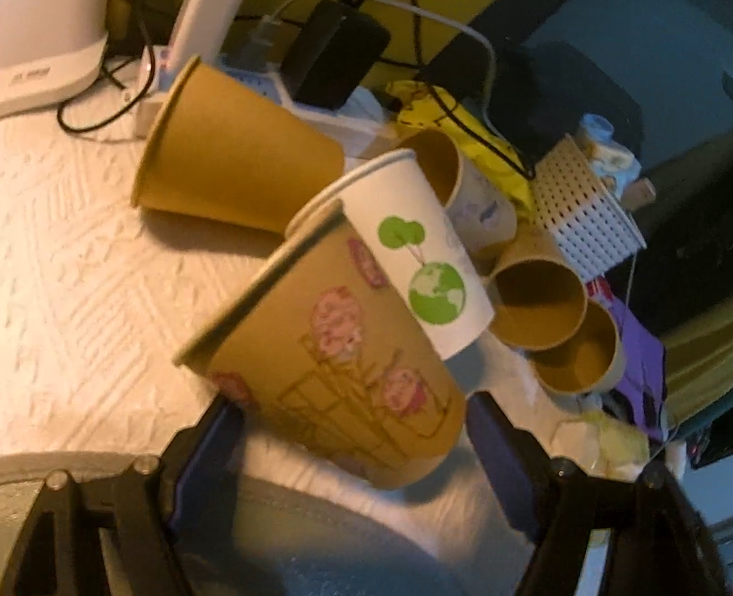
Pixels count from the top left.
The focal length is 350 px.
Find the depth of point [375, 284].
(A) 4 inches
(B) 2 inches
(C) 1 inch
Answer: (A)
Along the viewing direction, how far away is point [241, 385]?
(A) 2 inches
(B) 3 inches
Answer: (B)
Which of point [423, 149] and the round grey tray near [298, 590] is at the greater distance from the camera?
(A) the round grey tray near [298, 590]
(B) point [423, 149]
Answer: (B)
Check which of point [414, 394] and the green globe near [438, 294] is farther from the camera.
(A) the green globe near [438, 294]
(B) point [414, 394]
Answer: (A)
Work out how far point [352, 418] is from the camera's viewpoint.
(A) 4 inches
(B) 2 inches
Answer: (A)
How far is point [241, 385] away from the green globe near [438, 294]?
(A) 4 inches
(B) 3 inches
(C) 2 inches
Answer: (B)
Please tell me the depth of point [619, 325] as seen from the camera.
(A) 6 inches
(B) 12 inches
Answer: (B)
